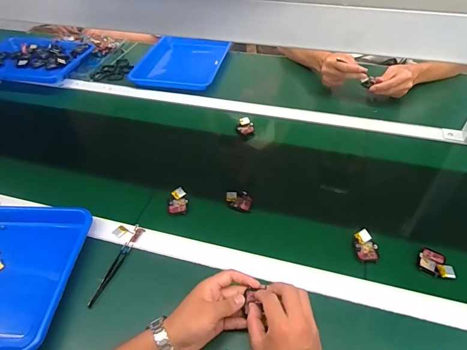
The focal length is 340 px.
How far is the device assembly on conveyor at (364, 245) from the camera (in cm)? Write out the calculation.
Opposite edges: (365, 227), (365, 262)
Real size across the view ≈ 5.8 cm
Apparent size = 262 - 227 = 35 px
Distance = focal length · real size / apparent size = 340 · 5.8 / 35 = 56.3 cm
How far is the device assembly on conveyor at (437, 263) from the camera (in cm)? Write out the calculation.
Opposite edges: (418, 255), (456, 275)
Real size across the view ≈ 7.0 cm
Apparent size = √((456 - 418)² + (275 - 255)²) = 43 px
Distance = focal length · real size / apparent size = 340 · 7.0 / 43 = 55.3 cm
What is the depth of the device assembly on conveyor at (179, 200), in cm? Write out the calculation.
Opposite edges: (179, 186), (179, 214)
Real size across the view ≈ 5.5 cm
Apparent size = 214 - 186 = 28 px
Distance = focal length · real size / apparent size = 340 · 5.5 / 28 = 66.8 cm
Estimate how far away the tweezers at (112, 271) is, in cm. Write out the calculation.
Opposite edges: (129, 244), (89, 308)
Real size across the view ≈ 12.5 cm
Apparent size = √((129 - 89)² + (308 - 244)²) = 75 px
Distance = focal length · real size / apparent size = 340 · 12.5 / 75 = 56.7 cm
